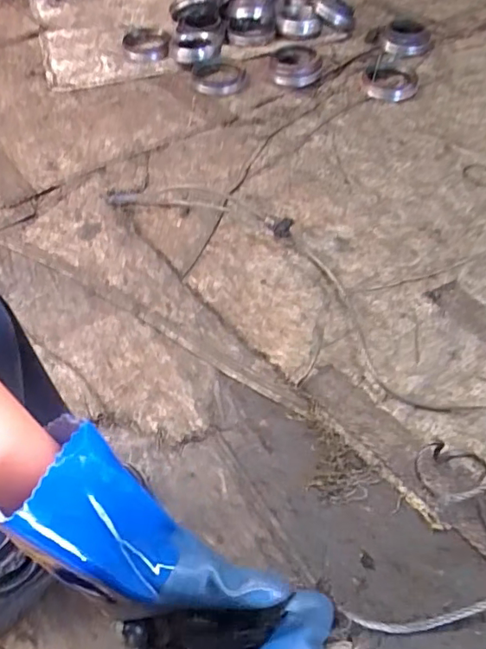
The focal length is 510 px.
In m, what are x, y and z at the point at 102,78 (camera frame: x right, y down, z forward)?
(-0.415, -0.726, 1.518)

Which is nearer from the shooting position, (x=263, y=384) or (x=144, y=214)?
(x=263, y=384)

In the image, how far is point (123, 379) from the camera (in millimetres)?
873

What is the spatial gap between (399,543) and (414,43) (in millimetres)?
1342

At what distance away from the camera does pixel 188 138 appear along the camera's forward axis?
4.127 ft

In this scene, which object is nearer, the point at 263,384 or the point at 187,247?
the point at 263,384

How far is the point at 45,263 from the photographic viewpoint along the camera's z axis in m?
1.035

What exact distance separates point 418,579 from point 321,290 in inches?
19.42

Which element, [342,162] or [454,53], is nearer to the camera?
[342,162]

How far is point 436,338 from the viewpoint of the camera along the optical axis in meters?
0.895

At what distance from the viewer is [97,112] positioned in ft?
4.693

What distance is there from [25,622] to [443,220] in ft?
3.276

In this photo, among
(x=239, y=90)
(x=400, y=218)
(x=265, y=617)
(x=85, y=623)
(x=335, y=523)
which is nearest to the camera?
(x=265, y=617)

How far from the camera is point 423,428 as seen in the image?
0.793 meters

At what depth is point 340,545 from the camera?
0.705 meters

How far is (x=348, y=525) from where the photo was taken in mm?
720

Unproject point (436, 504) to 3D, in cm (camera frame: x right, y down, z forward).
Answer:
(27.2, 25.3, 72.3)

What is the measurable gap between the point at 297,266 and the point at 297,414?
31.1 cm

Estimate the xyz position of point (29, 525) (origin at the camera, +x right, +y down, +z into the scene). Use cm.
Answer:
(-11.9, 11.3, 28.8)

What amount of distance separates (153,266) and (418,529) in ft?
2.129

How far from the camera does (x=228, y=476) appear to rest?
762mm

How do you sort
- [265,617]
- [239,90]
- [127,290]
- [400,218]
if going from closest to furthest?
[265,617] → [127,290] → [400,218] → [239,90]

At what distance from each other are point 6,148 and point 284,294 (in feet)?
2.790
